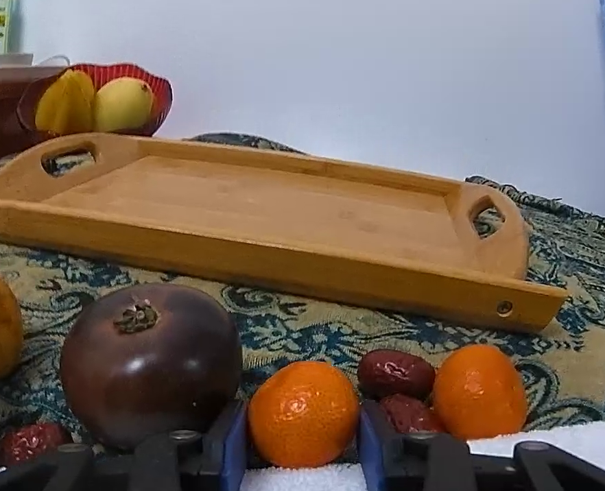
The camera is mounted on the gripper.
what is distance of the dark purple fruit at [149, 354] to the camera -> Roughly 149 mm.
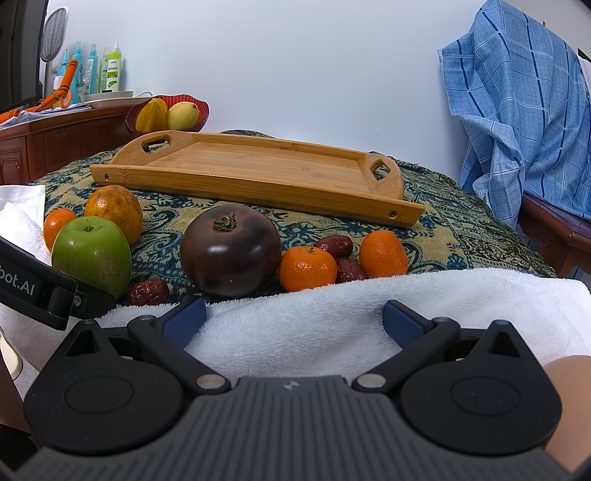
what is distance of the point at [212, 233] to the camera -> Roughly 157 mm.
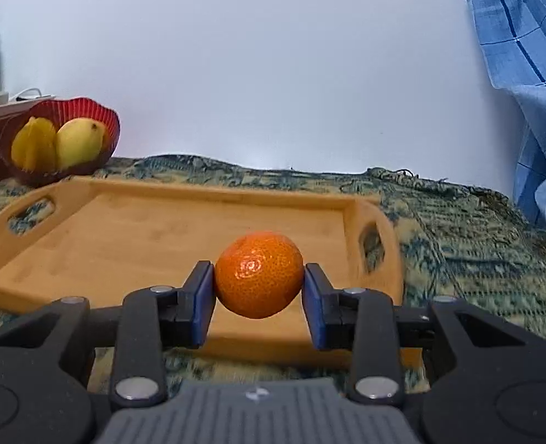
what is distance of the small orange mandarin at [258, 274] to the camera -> Roughly 135 mm.
